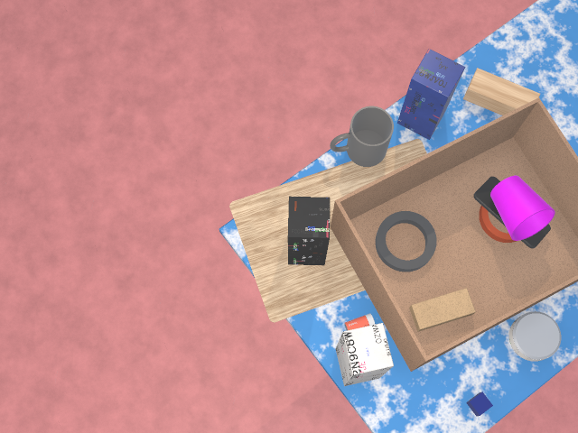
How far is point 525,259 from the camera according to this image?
155.2 cm

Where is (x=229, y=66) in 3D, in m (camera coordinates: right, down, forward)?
(-0.179, -0.455, 2.560)

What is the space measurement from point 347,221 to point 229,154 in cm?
113.3

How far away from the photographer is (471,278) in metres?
1.542

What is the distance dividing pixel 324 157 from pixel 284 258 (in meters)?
0.212

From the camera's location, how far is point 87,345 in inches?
91.74

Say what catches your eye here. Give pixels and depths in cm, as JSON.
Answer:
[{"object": "mug", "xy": [368, 132], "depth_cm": 161.9}]

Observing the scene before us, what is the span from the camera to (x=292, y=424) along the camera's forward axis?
227.2 cm

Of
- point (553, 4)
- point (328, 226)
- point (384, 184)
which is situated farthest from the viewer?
point (553, 4)

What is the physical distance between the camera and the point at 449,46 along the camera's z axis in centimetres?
257.8

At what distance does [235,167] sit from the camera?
247.1 cm

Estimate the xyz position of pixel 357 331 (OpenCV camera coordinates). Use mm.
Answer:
(105, 177, 1303)

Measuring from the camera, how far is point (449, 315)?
1.493 metres

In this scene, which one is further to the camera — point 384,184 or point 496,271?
point 496,271

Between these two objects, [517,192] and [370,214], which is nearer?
[517,192]

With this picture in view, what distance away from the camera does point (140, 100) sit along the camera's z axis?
2529 mm

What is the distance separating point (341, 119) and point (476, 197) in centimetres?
103.6

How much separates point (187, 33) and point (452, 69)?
132.9 centimetres
